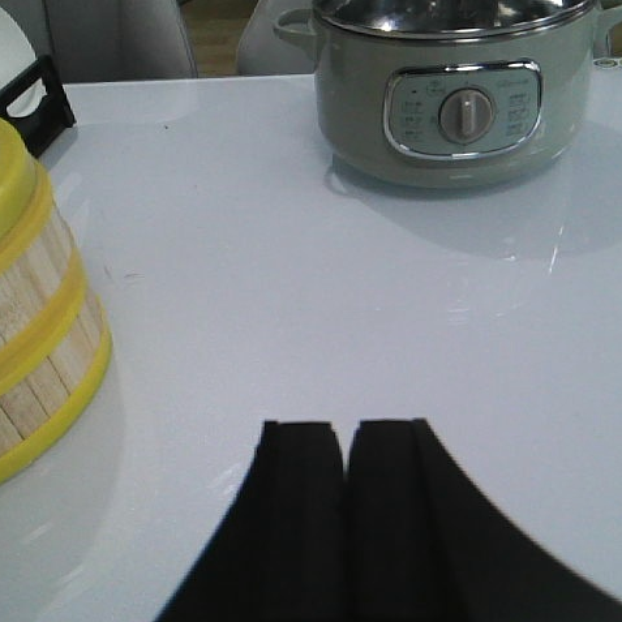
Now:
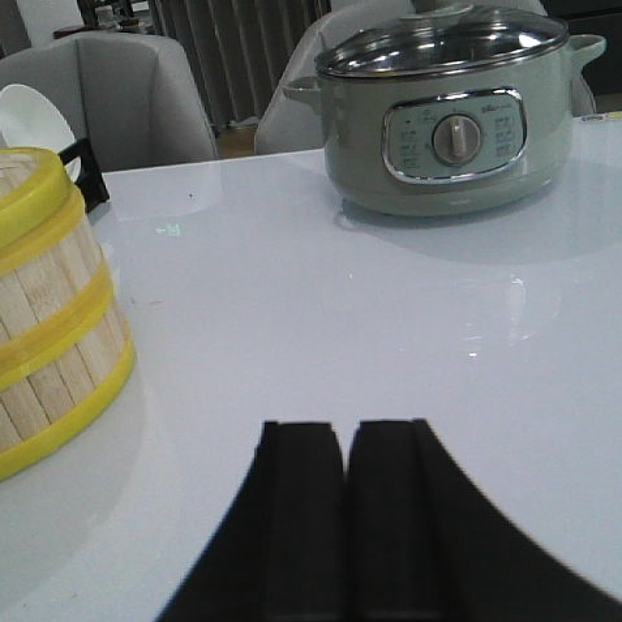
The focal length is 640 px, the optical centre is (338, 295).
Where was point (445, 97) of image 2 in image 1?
[456, 67]
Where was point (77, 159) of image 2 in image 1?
[39, 82]
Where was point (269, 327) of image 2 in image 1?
[254, 320]
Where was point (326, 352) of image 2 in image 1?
[315, 360]
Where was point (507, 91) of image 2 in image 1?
[526, 65]
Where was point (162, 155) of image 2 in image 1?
[133, 63]
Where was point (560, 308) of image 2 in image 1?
[559, 322]
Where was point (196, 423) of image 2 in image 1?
[178, 440]
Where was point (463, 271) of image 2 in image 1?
[460, 264]
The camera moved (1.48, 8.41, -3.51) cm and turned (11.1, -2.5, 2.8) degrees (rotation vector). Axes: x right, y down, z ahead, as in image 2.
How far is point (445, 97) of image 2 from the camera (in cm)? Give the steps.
Same point in image 1: (456, 67)
Lens distortion: small
Without the rotation = (456, 67) rotated by (-11.1, 2.5, -2.8) degrees = (471, 192)
Shift in y = 192 - 97 = 95 px
Pixels from centre = 192 - 295 = -103 px
Depth = (focal length * move down - pixels from centre * move ahead) / shift = (640 * 8.41 - (-103) * (-3.51)) / 95 = (5382.4 - 361.53) / 95 = 5020.87 / 95 = 52.9 cm
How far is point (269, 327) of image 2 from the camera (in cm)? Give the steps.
Same point in image 1: (254, 320)
Lens distortion: small
Without the rotation = (254, 320) rotated by (-11.1, 2.5, -2.8) degrees = (285, 450)
Shift in y = 450 - 327 = 123 px
Pixels from centre = 450 - 295 = 155 px
Depth = (focal length * move down - pixels from centre * move ahead) / shift = (640 * 8.41 - 155 * (-3.51)) / 123 = (5382.4 - (-544.05)) / 123 = 5926.45 / 123 = 48.2 cm
